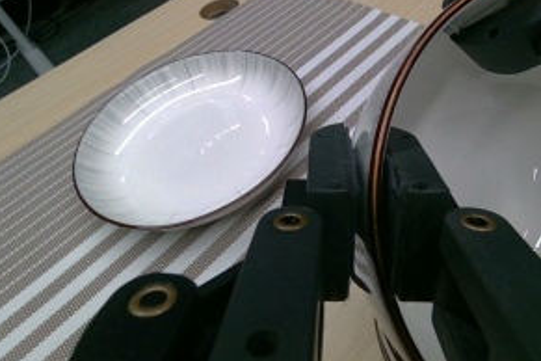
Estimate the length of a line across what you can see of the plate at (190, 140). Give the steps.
Actual size ~ 17.6 cm
Opposite edges: (77, 189), (303, 94)
Apparent size = sqrt((303 - 77)**2 + (189 - 94)**2) = 245 px
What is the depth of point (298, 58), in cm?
39.7
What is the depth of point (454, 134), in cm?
13.4
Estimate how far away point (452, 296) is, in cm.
6.9
